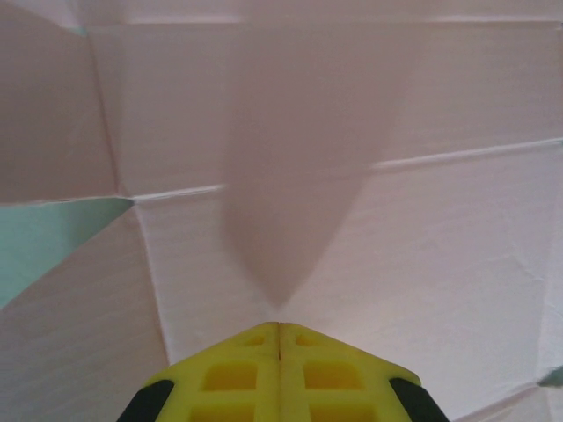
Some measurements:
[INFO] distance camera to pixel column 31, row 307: 8.2 centimetres
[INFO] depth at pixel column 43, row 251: 8.2 centimetres
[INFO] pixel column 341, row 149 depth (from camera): 10.2 centimetres
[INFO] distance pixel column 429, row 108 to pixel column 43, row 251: 11.6 centimetres
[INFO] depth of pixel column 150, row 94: 8.4 centimetres
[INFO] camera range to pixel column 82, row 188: 8.3 centimetres
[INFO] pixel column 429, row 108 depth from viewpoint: 10.9 centimetres
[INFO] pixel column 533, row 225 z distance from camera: 13.1 centimetres
